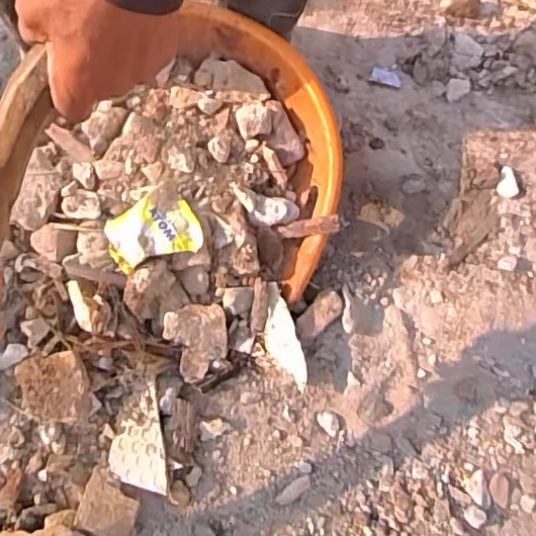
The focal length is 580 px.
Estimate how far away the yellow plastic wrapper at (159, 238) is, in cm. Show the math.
Endpoints: (108, 248), (198, 219)
Real size ≈ 12.0 cm
Size in pixels = √((198 − 108)² + (248 − 219)²) = 95 px
Distance from the camera = focal length × real size ÷ size in pixels = 580 × 12.0 ÷ 95 = 73.3 cm
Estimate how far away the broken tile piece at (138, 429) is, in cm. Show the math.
Endpoints: (141, 377), (151, 492)
Real size ≈ 14.7 cm
Size in pixels = √((151 − 141)² + (492 − 377)²) = 115 px
Distance from the camera = focal length × real size ÷ size in pixels = 580 × 14.7 ÷ 115 = 74.1 cm
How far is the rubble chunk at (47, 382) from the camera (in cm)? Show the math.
Endpoints: (15, 381), (89, 381)
Real size ≈ 9.2 cm
Size in pixels = 89 − 15 = 74 px
Distance from the camera = focal length × real size ÷ size in pixels = 580 × 9.2 ÷ 74 = 72.1 cm
